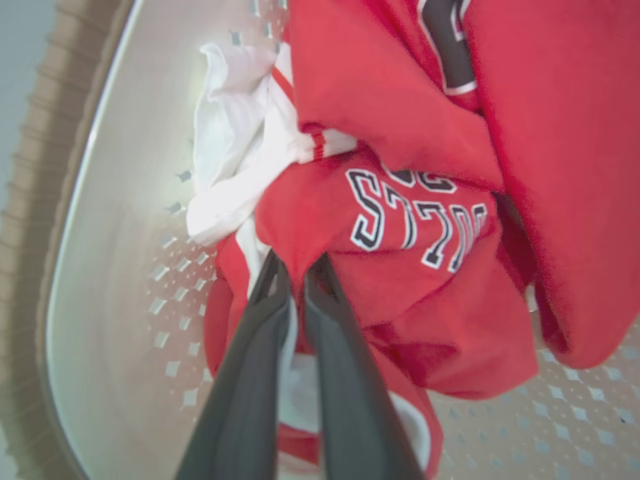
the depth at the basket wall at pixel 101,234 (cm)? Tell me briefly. Roughly 10.5 centimeters.
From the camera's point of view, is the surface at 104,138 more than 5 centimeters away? Yep
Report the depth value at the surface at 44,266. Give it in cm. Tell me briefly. Roughly 8.9 centimeters.
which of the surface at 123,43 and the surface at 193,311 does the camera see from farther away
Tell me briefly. The farther one is the surface at 193,311.
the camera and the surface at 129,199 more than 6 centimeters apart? Yep
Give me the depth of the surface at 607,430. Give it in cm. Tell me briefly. I'd say 13.3 centimeters.
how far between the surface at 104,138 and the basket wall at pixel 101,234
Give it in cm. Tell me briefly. About 3.2 centimeters, straight-line.
